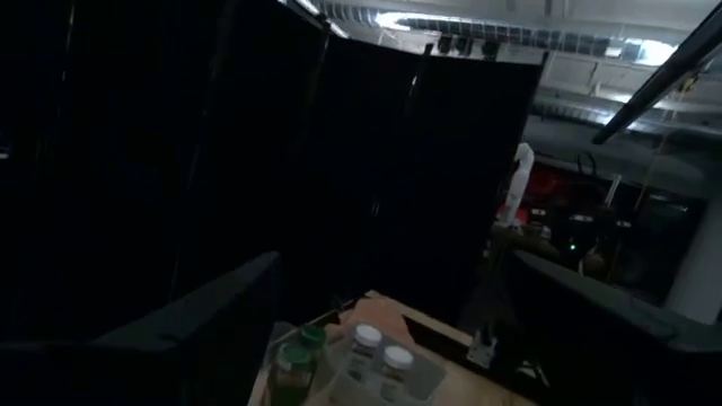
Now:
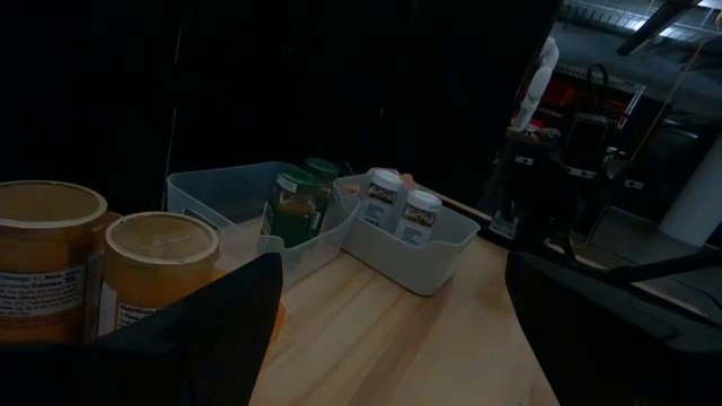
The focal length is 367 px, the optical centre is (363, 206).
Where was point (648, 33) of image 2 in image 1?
[615, 128]
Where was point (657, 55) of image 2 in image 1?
[630, 142]
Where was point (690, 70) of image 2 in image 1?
[663, 154]
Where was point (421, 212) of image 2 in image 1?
[395, 370]
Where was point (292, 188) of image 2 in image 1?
[288, 367]
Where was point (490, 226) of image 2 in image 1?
[467, 354]
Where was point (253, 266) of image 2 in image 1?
on the gripper
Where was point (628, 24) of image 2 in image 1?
[597, 119]
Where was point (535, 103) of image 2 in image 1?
[517, 200]
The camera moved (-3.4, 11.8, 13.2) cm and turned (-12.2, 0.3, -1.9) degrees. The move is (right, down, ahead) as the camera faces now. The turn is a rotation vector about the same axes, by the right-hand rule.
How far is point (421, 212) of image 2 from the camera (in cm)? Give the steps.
Same point in image 1: (395, 370)
Lens distortion: small
Without the rotation = (395, 370) rotated by (12.2, -0.3, 1.9) degrees = (387, 284)
Shift in y = 284 - 212 = 72 px
Pixels from centre = 284 - 206 = 78 px
Depth = (focal length · move down - pixels from centre · move ahead) / shift = (367 · 11.8 - 78 · 13.2) / 72 = (4330.6 - 1029.6) / 72 = 3301 / 72 = 45.8 cm
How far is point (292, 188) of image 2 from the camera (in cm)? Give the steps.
Same point in image 1: (288, 367)
Lens distortion: small
Without the rotation = (288, 367) rotated by (12.2, -0.3, 1.9) degrees = (287, 278)
Shift in y = 278 - 188 = 90 px
Pixels from centre = 278 - 206 = 72 px
Depth = (focal length · move down - pixels from centre · move ahead) / shift = (367 · 11.8 - 72 · 13.2) / 90 = (4330.6 - 950.4) / 90 = 3380.2 / 90 = 37.6 cm
